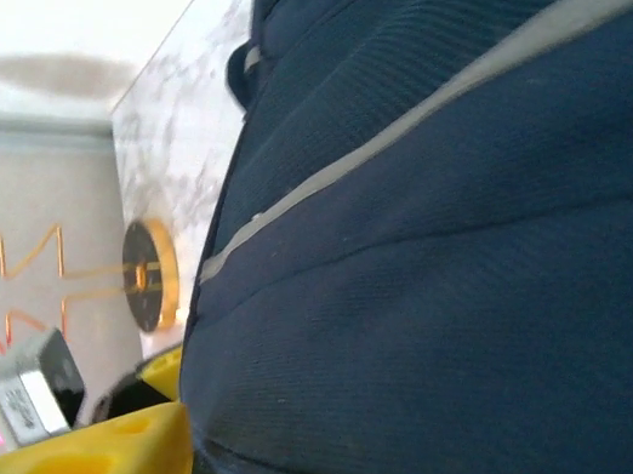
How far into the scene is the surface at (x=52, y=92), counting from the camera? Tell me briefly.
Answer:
It's about 64.4 centimetres away.
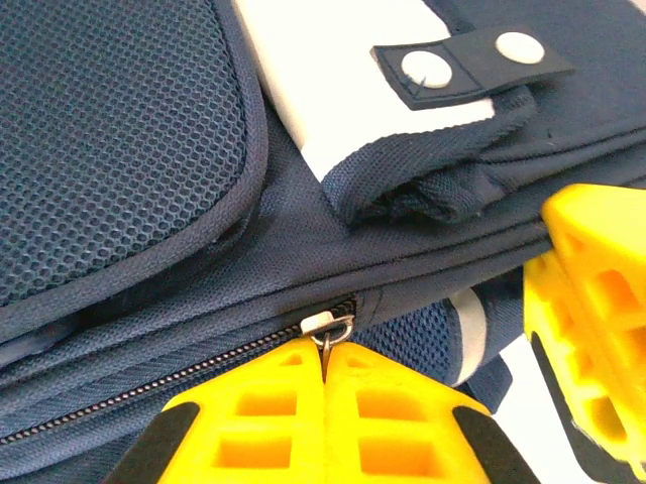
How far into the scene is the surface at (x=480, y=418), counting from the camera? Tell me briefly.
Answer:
It's about 6.0 centimetres away.
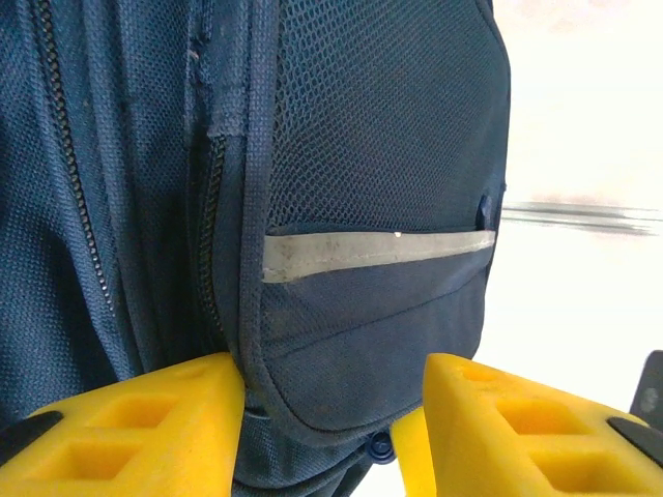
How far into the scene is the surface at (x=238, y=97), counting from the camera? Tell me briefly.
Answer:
It's about 7.4 centimetres away.
